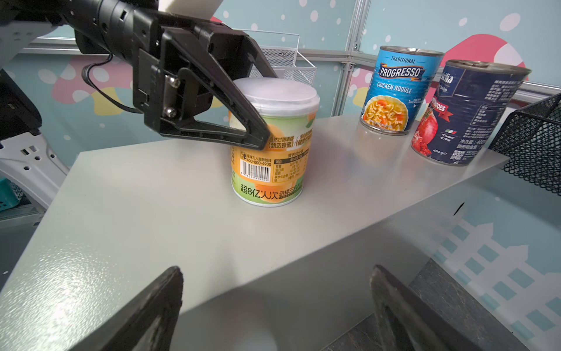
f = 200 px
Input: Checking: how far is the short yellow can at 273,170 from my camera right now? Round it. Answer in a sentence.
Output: Relative to the camera, the short yellow can at 273,170 sits at a depth of 16 cm.
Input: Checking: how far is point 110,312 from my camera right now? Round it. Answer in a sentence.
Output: Relative to the camera, point 110,312 sits at a depth of 11 cm.
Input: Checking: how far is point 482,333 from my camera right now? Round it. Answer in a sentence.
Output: Relative to the camera, point 482,333 sits at a depth of 42 cm.
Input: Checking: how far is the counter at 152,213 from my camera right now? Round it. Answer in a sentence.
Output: Relative to the camera, the counter at 152,213 sits at a depth of 16 cm.
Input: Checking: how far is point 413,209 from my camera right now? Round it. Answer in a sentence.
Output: Relative to the camera, point 413,209 sits at a depth of 20 cm.
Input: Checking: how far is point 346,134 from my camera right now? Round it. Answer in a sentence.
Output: Relative to the camera, point 346,134 sits at a depth of 31 cm.
